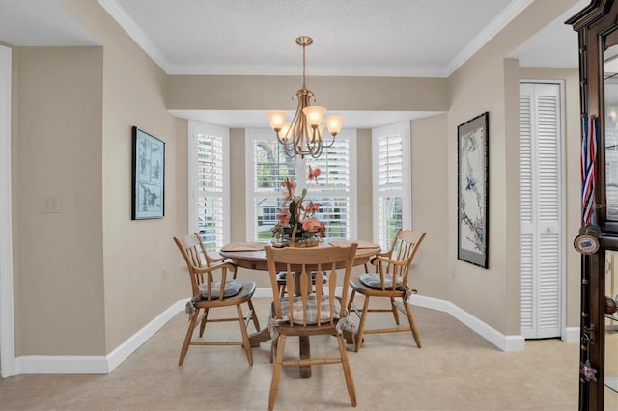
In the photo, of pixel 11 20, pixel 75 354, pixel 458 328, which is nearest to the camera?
pixel 11 20

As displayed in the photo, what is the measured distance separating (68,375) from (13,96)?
6.48 feet

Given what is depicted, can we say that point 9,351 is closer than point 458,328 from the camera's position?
Yes

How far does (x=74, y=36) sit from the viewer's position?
2271 mm

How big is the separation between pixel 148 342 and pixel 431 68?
3.90m

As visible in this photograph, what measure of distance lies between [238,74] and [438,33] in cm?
201

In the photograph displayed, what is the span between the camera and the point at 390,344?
9.34 ft

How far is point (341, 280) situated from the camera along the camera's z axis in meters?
4.38

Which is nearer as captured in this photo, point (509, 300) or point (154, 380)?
point (154, 380)

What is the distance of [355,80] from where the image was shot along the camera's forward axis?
3.73m

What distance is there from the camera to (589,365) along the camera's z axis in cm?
158

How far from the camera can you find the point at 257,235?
14.6 feet

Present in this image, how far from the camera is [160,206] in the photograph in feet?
11.2

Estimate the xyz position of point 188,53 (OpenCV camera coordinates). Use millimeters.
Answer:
(-1184, -1497, 3355)

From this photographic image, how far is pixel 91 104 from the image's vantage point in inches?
95.0

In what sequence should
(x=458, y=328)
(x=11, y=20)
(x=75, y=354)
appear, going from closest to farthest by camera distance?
(x=11, y=20) → (x=75, y=354) → (x=458, y=328)

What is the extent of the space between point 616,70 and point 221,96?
10.5 feet

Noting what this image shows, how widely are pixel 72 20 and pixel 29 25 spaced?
29 cm

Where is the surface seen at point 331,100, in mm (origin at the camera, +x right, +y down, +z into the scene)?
(247, -1142, 3715)

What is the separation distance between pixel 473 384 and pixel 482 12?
2.74m

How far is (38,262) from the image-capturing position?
7.89 feet

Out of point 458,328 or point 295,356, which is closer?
point 295,356

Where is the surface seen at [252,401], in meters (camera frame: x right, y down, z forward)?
(-0.34, 1.18, 2.05)
